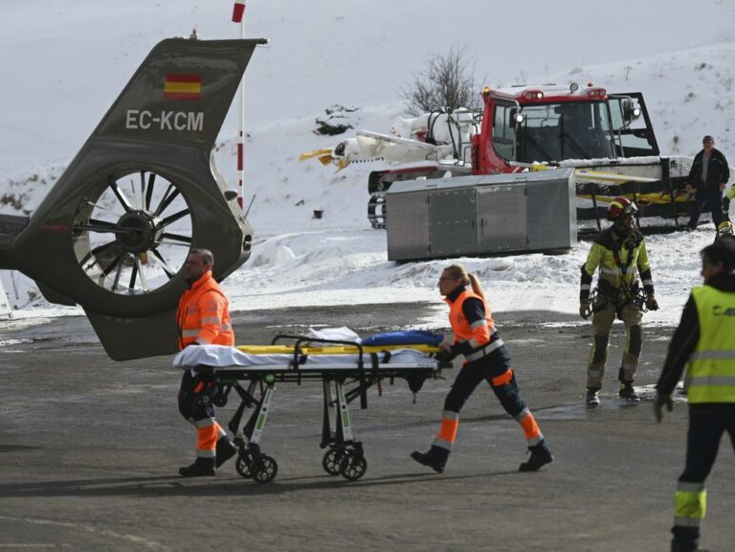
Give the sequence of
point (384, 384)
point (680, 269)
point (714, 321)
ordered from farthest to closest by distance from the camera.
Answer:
point (680, 269), point (384, 384), point (714, 321)

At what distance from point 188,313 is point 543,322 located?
38.3 feet

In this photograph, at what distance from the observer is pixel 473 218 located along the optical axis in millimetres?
28798

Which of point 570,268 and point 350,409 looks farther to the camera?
point 570,268

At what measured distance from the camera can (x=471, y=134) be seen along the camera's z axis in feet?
117

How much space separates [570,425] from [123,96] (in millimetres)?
5048

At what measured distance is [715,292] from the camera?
792 centimetres

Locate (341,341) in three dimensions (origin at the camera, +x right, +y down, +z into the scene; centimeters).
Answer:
(-19, 46, 1059)

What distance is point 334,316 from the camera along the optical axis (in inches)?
925

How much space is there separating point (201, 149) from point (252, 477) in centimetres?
415

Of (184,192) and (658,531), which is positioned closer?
(658,531)

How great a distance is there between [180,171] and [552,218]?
51.3 feet

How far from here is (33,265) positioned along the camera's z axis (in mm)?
13842

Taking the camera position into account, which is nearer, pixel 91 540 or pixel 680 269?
pixel 91 540

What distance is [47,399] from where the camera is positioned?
15310mm

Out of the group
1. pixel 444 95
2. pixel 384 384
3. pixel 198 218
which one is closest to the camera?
pixel 198 218

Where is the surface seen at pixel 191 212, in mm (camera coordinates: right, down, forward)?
(-1585, -575, 13507)

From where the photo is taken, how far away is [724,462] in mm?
10978

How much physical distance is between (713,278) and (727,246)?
0.67 feet

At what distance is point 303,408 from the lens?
572 inches

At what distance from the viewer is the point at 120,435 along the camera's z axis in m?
12.8

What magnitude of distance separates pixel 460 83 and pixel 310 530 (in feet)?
162

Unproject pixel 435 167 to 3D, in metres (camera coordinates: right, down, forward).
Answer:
(1.62, -2.58, 35.53)
